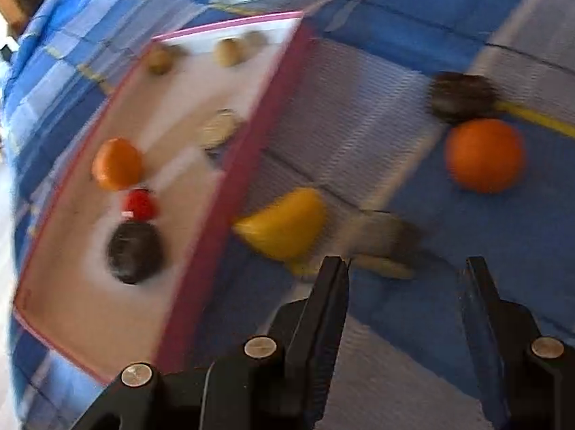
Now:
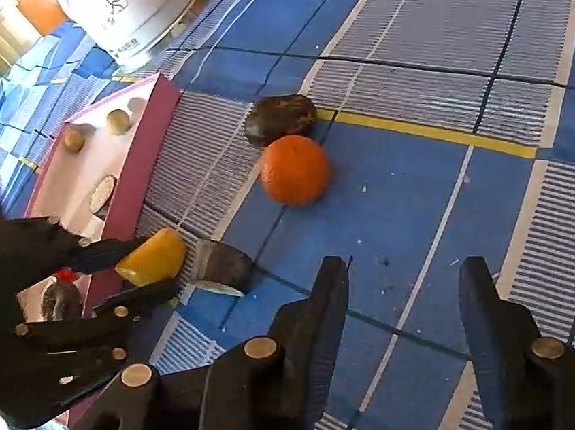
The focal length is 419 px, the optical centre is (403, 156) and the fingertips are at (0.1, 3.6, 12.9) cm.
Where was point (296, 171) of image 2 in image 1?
[503, 158]
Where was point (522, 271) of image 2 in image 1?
out of view
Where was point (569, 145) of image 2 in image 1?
out of view
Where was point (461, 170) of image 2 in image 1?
out of view
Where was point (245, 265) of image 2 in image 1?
[415, 247]
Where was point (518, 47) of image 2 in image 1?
out of view
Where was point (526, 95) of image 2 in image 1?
out of view
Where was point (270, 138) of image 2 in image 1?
[462, 116]
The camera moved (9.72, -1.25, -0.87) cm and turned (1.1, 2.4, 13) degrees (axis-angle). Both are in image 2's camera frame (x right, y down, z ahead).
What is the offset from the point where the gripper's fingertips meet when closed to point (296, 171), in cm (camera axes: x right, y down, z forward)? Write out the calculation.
Same point in image 1: (503, 158)
Lens distortion: small
Without the rotation = (503, 158) rotated by (-1.1, -2.4, -13) degrees = (484, 146)
Shift in x = 484 − 296 = 188 px
Pixels from centre = 484 − 403 = 81 px
Depth = (focal length × move right − pixels from centre × move ahead) / shift = (419 × 9.72 − 81 × (-0.87)) / 188 = (4072.68 − (-70.47)) / 188 = 4143.15 / 188 = 22.0 cm
Right of the camera = (x − centre x) × depth / focal length = (296 − 403) × 22.0 / 419 = -5.6 cm
Down from the camera = (y − centre y) × depth / focal length = (171 − 156) × 22.0 / 419 = 0.8 cm
From the fingertips = (right, down, depth) − fingertips = (-5.6, 0.8, 22.0) − (0.1, 3.6, 12.9) = (-5.7, -2.8, 9.1) cm
Between the fingers? no
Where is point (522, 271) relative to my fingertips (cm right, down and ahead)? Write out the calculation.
Same point in image 1: out of view, so can't triangulate
Estimated depth ≈ 18.5 cm
Right of the camera ≈ 5.6 cm
Down from the camera ≈ 5.4 cm
From the fingertips = (right, down, depth) − fingertips = (5.6, 5.4, 18.5) − (0.1, 3.6, 12.9) = (5.5, 1.8, 5.6) cm
Between the fingers? no
